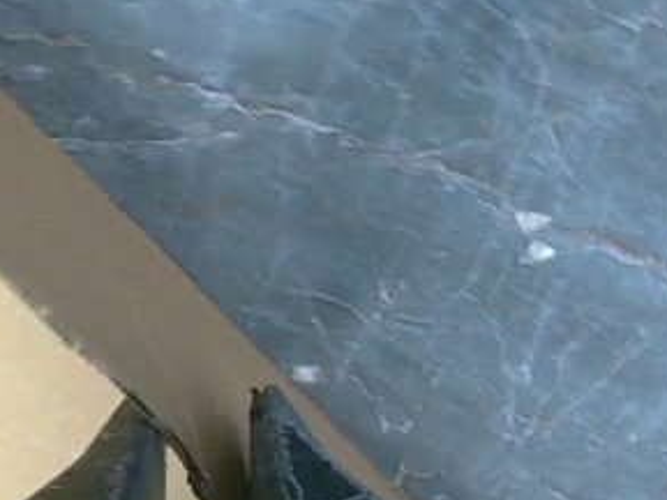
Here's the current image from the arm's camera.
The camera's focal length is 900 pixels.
depth from camera for pixel x=610, y=383
(A) 10.5 cm
(B) 20.0 cm
(B) 20.0 cm

Where along the depth axis is pixel x=287, y=5, counting from the camera?
(A) 10.2 cm
(B) 15.6 cm
(B) 15.6 cm

Can you tell if pixel x=645, y=392 is closer to the camera than pixel x=125, y=67?
(A) No
(B) Yes
(A) No

How far from the camera would you say pixel x=481, y=134 is?
(A) 37.2 cm
(B) 17.2 cm
(B) 17.2 cm

Estimate the distance from the camera to pixel x=45, y=74.
(A) 7.8 cm
(B) 30.1 cm
(C) 15.3 cm
(C) 15.3 cm

